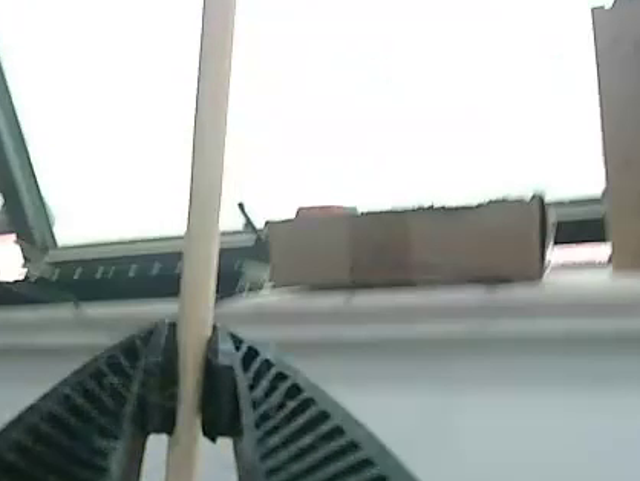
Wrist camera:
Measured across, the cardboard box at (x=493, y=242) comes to 4.7 centimetres.
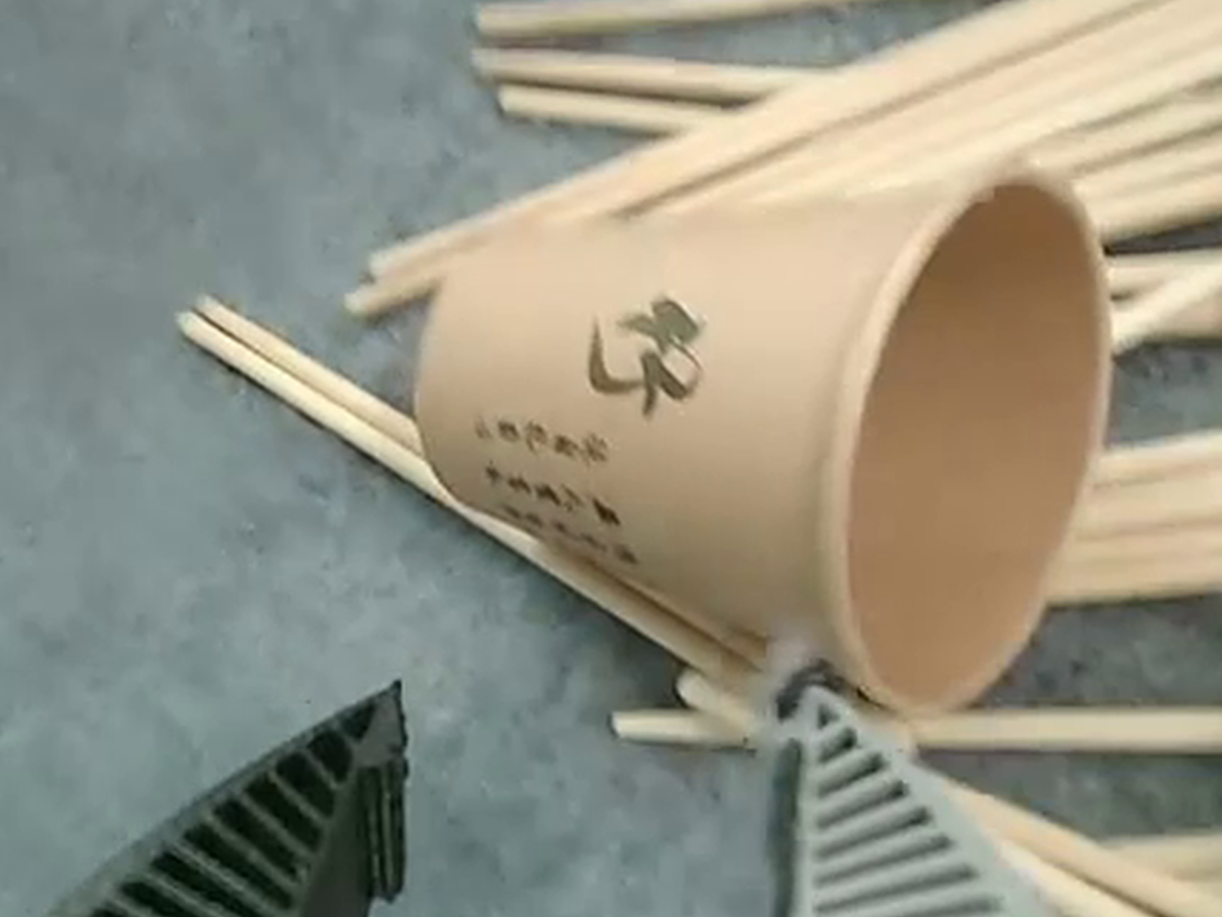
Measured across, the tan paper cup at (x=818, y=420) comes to 5.5 centimetres.
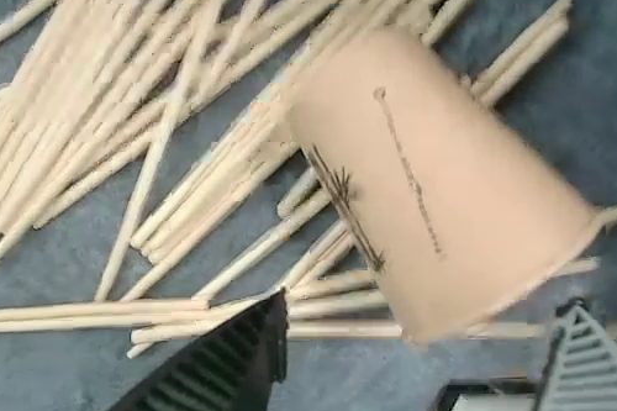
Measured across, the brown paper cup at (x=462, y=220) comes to 5.7 centimetres.
